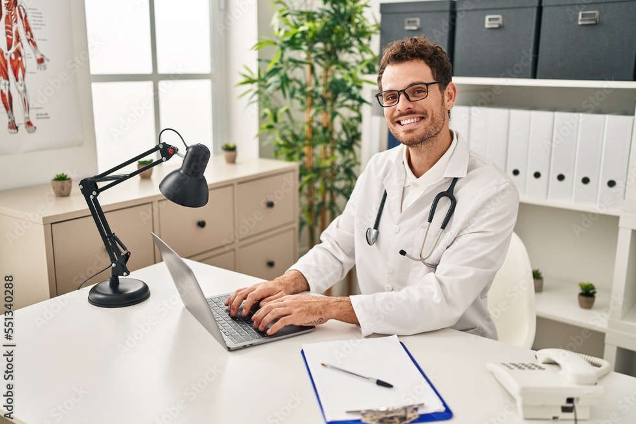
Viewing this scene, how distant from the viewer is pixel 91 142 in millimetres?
2601

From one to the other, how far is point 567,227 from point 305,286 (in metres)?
1.62

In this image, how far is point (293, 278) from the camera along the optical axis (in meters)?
1.68

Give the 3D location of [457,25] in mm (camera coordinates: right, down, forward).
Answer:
(618, -827, 2525)

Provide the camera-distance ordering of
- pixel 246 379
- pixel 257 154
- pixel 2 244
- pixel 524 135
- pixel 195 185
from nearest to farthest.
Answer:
pixel 246 379 < pixel 195 185 < pixel 2 244 < pixel 524 135 < pixel 257 154

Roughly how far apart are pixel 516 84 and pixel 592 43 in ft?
1.03

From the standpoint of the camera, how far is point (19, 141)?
228cm

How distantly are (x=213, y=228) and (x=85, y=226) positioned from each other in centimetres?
63

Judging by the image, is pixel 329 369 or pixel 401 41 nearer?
pixel 329 369

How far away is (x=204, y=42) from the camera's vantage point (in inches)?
129

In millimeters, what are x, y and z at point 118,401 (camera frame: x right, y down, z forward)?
(-390, 371, 1119)

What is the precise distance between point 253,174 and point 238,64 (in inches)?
37.8

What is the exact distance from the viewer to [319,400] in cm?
111

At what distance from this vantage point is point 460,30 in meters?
2.52

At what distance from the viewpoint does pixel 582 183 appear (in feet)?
7.68

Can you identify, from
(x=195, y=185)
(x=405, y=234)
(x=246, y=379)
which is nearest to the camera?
(x=246, y=379)

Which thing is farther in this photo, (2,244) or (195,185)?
(2,244)

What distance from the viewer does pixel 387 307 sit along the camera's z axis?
141 cm

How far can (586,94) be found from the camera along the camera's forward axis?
2547 millimetres

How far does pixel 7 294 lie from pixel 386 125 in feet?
6.06

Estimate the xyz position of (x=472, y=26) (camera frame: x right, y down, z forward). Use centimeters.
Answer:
(67, -81, 249)

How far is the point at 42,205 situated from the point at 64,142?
52 centimetres
